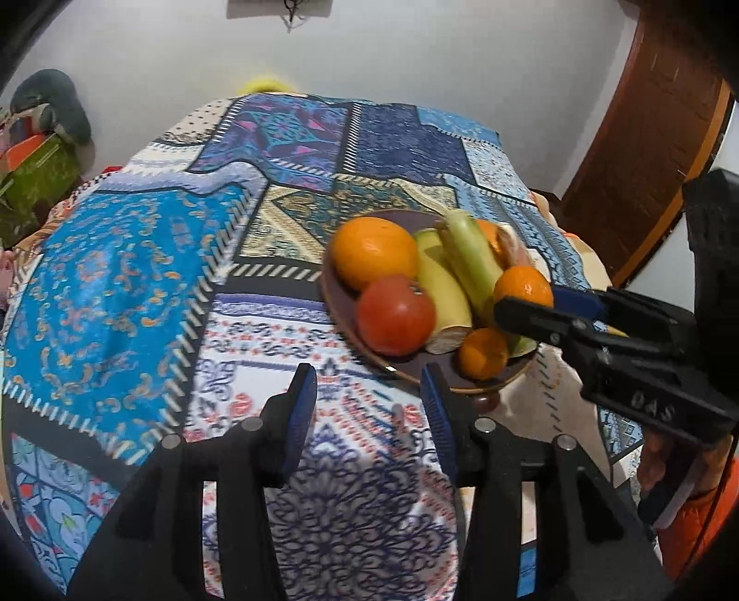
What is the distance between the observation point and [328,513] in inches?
4.70

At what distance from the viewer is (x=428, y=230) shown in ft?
0.773

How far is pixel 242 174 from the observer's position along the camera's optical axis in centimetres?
25.1

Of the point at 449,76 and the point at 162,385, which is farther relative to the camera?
the point at 449,76

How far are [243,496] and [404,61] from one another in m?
1.403

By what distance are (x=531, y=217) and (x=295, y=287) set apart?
0.367 m

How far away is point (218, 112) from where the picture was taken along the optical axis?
1.074ft

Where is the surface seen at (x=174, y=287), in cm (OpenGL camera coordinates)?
(-14.8, 0.8, -17.8)

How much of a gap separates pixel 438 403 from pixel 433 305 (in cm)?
8.3

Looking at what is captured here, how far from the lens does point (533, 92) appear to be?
3.613 ft

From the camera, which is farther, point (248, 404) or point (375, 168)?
point (375, 168)

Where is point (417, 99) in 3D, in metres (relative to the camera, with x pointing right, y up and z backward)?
(0.225, 0.940, -1.095)

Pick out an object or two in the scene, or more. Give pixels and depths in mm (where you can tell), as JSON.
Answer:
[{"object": "yellow banana", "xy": [444, 287], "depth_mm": 193}, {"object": "blue patchwork cloth", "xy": [116, 287]}, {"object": "plate", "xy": [333, 296], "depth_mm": 191}]

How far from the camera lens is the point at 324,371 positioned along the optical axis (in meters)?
0.173

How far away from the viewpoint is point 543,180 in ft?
5.614

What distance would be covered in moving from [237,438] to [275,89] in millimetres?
1267

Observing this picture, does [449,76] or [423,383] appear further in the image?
[449,76]

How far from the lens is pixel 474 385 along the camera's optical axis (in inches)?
6.62
